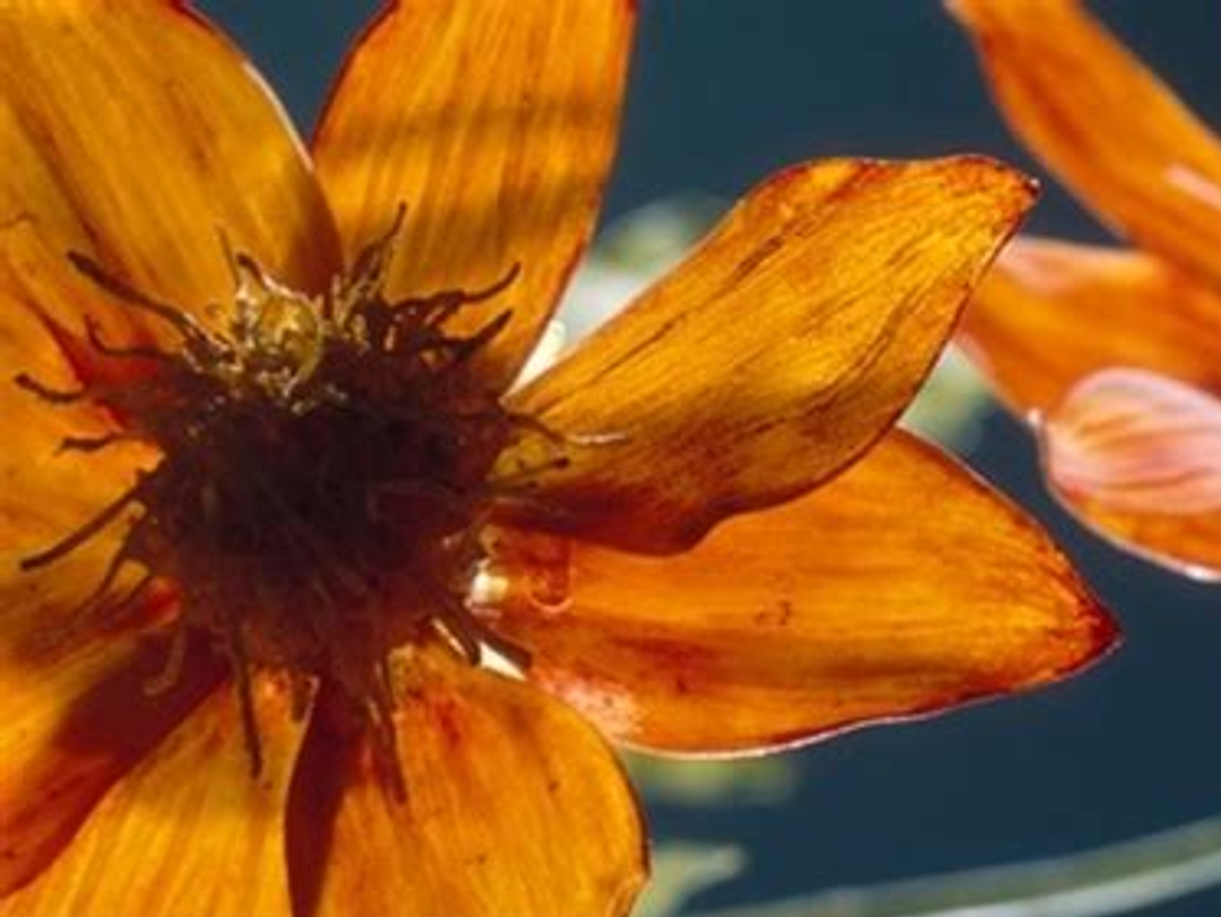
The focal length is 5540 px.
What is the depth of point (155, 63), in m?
0.17
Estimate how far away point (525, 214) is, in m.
0.18
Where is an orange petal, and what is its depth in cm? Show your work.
Pixel: (806, 610)
Edge pixels: (499, 623), (1081, 584)
Size in pixels = √((1081 - 499)² + (623 - 584)²) = 583 px
Real size ≈ 1.8 cm
Depth = focal length · real size / size in pixels = 5540 · 1.8 / 583 = 17.1 cm
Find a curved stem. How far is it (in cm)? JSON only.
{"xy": [1006, 889], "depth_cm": 21.6}
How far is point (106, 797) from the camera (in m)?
0.17
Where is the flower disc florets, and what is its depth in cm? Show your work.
Pixel: (306, 479)
Edge pixels: (240, 257), (384, 735)
Size in pixels = √((384 - 240)² + (735 - 257)²) = 499 px
Real size ≈ 1.6 cm
Depth = focal length · real size / size in pixels = 5540 · 1.6 / 499 = 17.8 cm
